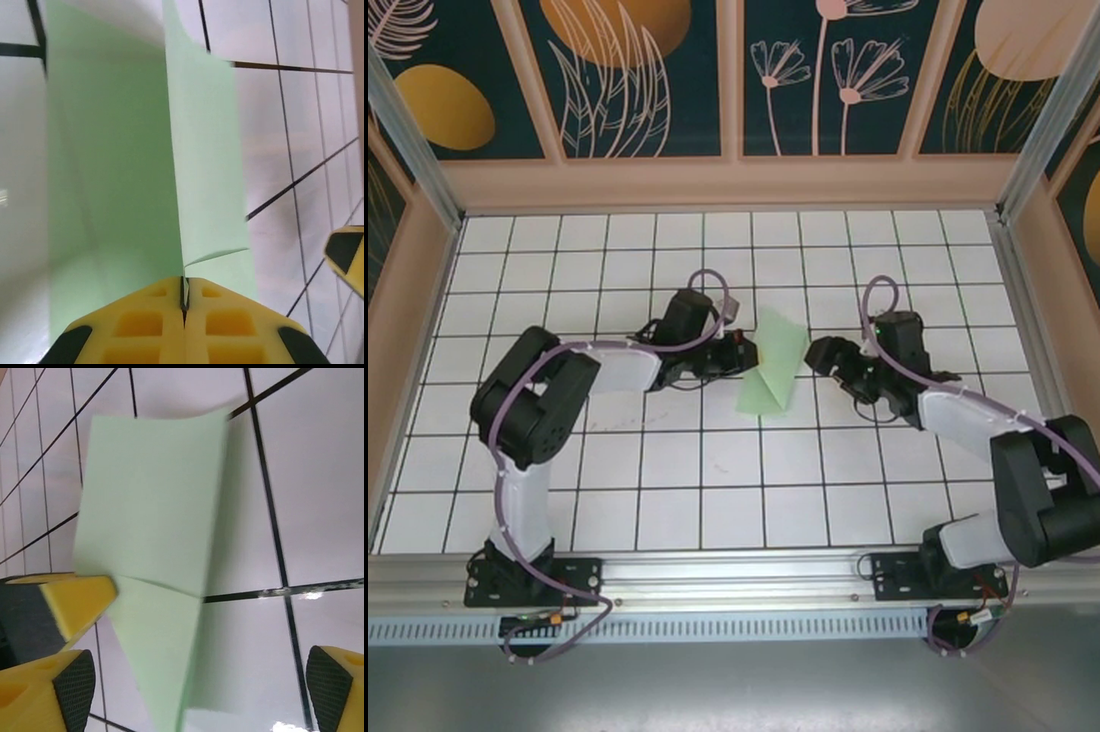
distance, fingertips to the paper seen at (148,512): 12.3 cm
